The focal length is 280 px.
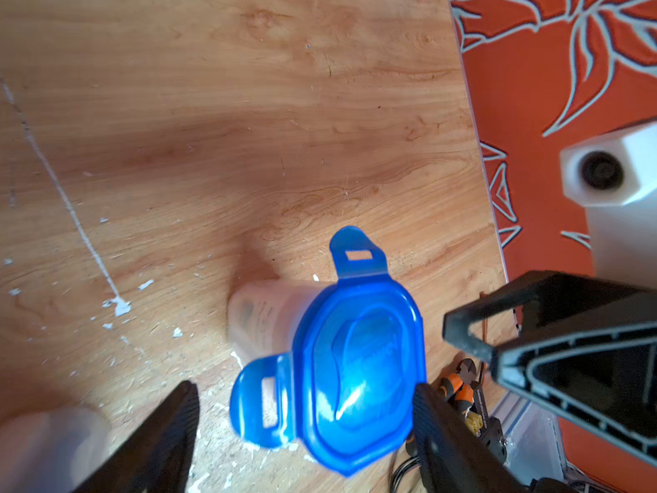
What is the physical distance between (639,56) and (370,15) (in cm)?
36.5

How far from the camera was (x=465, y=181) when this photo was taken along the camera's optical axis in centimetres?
46.0

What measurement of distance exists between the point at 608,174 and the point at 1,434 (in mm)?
368

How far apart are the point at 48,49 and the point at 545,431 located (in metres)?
0.86

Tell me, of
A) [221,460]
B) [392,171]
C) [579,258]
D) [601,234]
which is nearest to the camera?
[601,234]

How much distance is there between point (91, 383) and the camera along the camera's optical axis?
18.2cm

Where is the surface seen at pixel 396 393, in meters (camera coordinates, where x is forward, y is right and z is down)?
(0.143, 0.033, 0.068)

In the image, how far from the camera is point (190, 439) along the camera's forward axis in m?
0.09

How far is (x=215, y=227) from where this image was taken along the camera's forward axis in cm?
23.4

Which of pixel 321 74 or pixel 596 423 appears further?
pixel 321 74

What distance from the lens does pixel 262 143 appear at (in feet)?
0.86

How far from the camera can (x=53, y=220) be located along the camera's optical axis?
0.17m

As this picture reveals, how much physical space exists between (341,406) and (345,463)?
23 millimetres

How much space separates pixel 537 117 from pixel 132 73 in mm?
586

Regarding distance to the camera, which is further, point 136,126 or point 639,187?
point 136,126

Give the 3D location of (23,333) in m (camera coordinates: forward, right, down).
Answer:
(0.164, -0.193, 0.051)

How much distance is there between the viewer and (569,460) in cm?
62.8

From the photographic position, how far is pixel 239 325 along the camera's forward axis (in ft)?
0.68

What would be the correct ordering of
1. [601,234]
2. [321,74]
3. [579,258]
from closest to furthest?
[601,234]
[321,74]
[579,258]

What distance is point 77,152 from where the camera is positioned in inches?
7.15

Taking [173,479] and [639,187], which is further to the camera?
[639,187]

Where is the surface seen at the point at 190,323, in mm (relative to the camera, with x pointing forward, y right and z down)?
(220, -113, 58)

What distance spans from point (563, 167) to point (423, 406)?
0.501 feet
